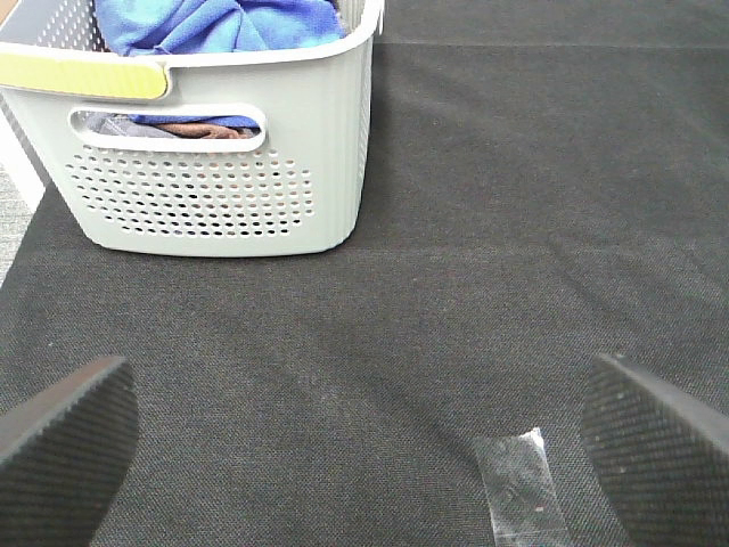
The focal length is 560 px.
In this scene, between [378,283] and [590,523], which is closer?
[590,523]

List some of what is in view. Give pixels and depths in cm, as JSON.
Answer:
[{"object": "basket", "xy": [229, 171], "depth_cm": 38.5}, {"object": "towel", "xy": [218, 23], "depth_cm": 55.0}, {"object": "tape strip", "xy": [518, 480], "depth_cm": 35.3}]

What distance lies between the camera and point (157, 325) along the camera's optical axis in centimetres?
42.7

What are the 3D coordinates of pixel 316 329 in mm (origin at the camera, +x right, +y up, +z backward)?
(-35, -62, -425)

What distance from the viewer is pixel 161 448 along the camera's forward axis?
365mm

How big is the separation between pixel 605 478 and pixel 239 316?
34.9cm

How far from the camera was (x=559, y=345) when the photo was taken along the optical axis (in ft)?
1.369

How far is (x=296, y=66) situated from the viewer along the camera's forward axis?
0.324 metres

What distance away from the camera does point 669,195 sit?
0.522 meters

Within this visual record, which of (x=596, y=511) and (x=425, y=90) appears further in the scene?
(x=425, y=90)

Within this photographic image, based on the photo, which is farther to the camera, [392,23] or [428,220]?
[392,23]

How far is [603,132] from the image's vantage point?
582 mm

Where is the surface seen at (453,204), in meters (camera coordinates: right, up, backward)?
(0.084, 0.040, -0.514)

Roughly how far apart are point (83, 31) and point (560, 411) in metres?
0.500

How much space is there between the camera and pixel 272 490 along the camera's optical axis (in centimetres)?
34.8

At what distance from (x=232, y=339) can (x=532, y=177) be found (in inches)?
12.44

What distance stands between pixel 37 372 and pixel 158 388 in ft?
0.292

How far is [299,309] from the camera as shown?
0.437 m
